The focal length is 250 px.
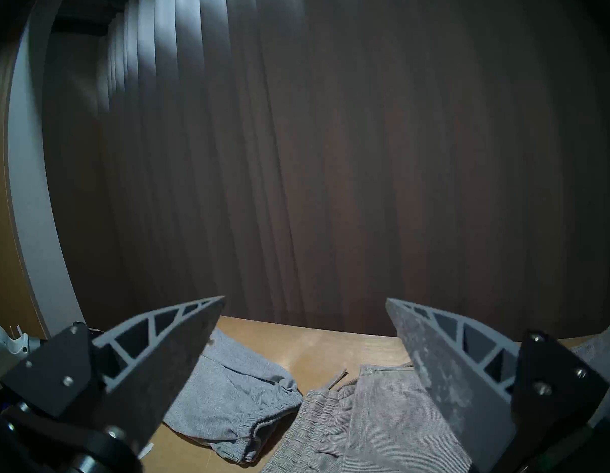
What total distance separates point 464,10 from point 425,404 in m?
1.07

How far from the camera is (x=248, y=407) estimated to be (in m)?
0.29

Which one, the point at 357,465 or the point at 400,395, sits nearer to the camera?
the point at 357,465

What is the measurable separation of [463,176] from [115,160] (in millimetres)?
2238

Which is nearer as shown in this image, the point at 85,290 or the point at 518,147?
the point at 518,147

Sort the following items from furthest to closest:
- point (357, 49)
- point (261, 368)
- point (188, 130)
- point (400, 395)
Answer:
point (188, 130)
point (357, 49)
point (261, 368)
point (400, 395)

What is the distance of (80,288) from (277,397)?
224.6 centimetres

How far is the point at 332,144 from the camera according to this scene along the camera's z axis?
3.067 ft

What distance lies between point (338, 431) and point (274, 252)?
943 millimetres

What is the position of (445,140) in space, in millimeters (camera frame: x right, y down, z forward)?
(461, -311, 747)

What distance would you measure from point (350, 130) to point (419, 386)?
840 mm

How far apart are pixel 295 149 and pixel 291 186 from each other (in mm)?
155

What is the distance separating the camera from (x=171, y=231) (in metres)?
1.53

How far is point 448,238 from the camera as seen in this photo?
814 mm

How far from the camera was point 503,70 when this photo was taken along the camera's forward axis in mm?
602

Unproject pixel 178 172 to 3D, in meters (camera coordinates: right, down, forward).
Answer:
(-0.737, -0.373, 1.373)

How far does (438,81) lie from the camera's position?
712 millimetres

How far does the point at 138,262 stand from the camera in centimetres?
184.4

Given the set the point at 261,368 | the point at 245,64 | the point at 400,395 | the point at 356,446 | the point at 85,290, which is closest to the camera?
the point at 356,446

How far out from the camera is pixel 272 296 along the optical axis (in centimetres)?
124.6

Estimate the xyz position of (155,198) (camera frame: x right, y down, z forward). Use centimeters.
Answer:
(-99.1, -25.0, 154.1)

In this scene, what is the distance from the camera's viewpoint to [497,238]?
737mm

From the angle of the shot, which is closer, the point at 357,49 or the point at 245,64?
the point at 357,49
